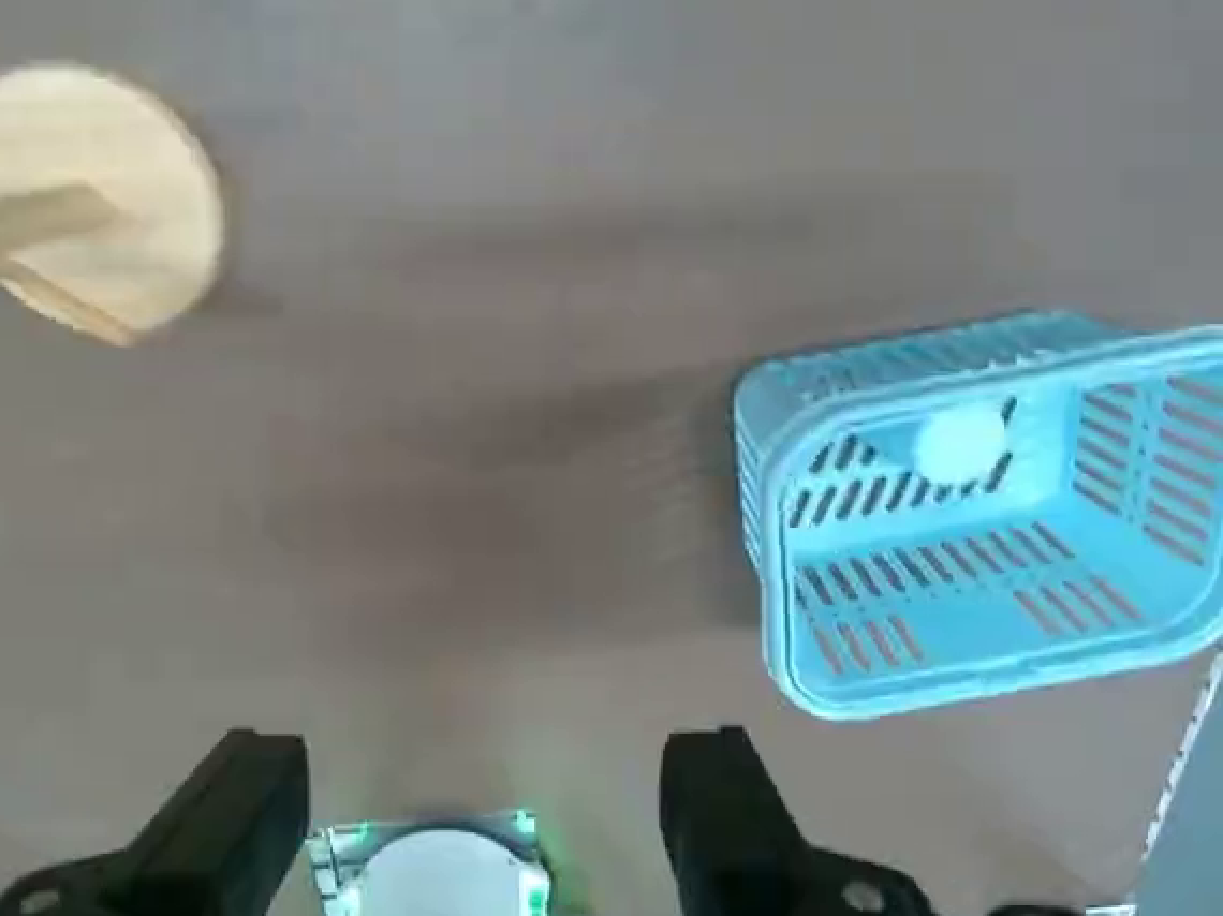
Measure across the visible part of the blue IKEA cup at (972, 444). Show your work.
Actual span ≈ 5.3 cm
Edge pixels: (917, 444), (1005, 444)
Apparent span = 1005 − 917 = 88 px
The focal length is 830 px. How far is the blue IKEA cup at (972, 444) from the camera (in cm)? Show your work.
Distance = focal length × actual span / apparent span = 830 × 5.3 / 88 = 50.0 cm
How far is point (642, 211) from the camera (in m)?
0.503
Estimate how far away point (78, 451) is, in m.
0.550
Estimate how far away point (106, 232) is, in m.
0.479
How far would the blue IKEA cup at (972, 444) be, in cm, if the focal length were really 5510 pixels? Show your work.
Distance = focal length × actual span / apparent span = 5510 × 5.3 / 88 = 331.9 cm
